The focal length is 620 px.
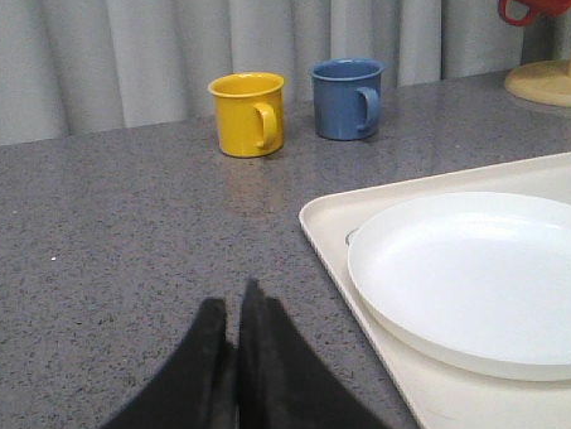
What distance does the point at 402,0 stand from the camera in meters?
0.77

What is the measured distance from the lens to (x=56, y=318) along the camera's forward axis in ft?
1.32

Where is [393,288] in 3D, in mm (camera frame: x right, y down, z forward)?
(70, 48, 409)

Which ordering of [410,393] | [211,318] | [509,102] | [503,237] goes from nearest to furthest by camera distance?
1. [211,318]
2. [410,393]
3. [503,237]
4. [509,102]

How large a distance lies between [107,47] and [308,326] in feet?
1.54

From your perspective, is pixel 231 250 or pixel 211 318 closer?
pixel 211 318

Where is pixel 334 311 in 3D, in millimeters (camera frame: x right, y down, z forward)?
(31, 61, 395)

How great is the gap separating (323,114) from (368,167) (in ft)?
0.31

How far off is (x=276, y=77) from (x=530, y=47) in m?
0.41

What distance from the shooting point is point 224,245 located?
475 millimetres

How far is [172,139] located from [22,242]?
0.24 metres

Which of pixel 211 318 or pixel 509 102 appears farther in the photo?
pixel 509 102

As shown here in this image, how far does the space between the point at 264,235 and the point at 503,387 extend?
21.5 centimetres

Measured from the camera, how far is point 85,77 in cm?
71.3

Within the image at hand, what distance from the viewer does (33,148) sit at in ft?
2.29

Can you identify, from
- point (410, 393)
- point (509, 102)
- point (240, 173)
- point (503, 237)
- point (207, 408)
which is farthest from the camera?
point (509, 102)

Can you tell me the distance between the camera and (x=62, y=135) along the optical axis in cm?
72.2

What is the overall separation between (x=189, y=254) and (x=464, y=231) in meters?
0.20

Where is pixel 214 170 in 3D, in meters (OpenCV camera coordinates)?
(-0.070, -0.043, 0.604)

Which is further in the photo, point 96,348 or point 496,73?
point 496,73

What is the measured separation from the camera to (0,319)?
40.4cm

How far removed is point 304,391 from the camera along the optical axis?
84 millimetres

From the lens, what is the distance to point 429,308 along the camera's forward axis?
38.9 cm
